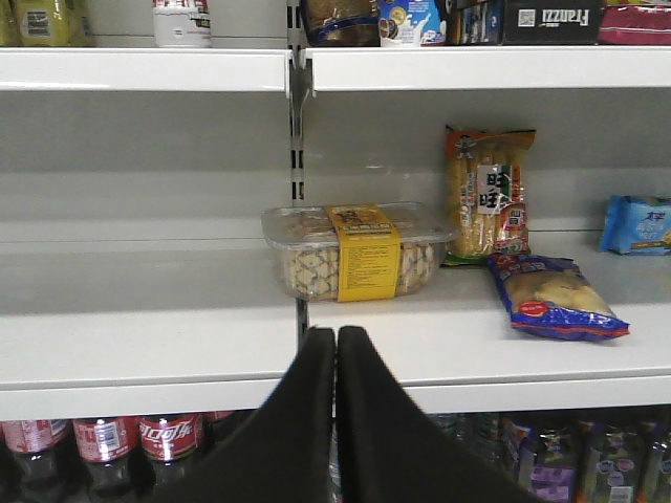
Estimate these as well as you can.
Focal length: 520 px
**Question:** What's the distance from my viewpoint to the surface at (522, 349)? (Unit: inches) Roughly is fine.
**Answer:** Around 21 inches.

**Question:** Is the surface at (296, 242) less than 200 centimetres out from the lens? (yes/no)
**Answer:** yes

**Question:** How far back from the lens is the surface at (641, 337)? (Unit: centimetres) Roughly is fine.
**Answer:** It's 56 centimetres away.

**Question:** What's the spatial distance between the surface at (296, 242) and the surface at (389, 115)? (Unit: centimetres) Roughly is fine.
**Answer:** It comes to 28 centimetres.

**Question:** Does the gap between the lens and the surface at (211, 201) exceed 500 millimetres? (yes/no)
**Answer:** yes

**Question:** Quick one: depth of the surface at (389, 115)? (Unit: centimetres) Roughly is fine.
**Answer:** Around 77 centimetres.

